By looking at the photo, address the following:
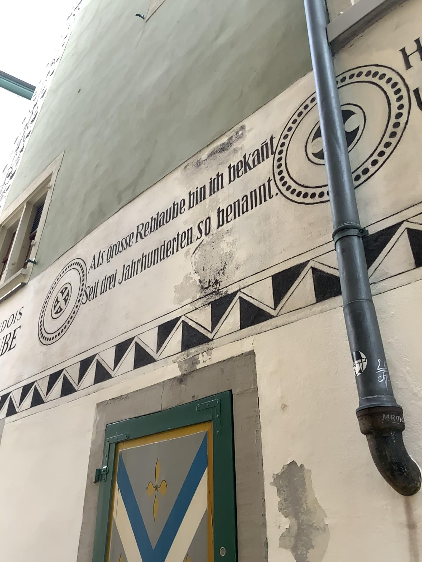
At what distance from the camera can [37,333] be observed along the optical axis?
12.4 feet

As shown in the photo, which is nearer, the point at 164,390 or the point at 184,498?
the point at 184,498

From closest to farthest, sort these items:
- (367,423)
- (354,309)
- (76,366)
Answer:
(367,423)
(354,309)
(76,366)

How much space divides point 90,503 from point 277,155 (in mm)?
2055

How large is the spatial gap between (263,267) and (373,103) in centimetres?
86

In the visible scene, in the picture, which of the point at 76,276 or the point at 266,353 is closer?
the point at 266,353

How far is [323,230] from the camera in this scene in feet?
6.49

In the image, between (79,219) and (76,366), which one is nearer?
(76,366)

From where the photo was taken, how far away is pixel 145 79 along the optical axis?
4.50 m

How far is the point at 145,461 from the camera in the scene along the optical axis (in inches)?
89.4

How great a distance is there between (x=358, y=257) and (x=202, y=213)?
3.92ft

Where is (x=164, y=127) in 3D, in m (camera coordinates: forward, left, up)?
(3.54, 0.34, 1.12)

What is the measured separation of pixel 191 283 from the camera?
253 cm

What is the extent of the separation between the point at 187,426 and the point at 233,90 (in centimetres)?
206

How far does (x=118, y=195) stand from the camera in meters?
3.60

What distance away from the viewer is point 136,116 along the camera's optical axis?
417cm

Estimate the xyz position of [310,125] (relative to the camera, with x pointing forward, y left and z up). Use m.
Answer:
(2.31, -0.49, 0.74)

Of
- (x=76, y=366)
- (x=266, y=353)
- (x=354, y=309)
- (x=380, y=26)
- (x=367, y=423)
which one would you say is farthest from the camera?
(x=76, y=366)

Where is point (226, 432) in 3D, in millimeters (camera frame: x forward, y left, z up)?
(1973, -68, -662)

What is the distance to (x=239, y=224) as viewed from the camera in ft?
7.95

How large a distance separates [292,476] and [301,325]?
1.85 feet

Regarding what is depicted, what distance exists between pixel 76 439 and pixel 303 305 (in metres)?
1.70

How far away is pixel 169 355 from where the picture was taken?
2.44m
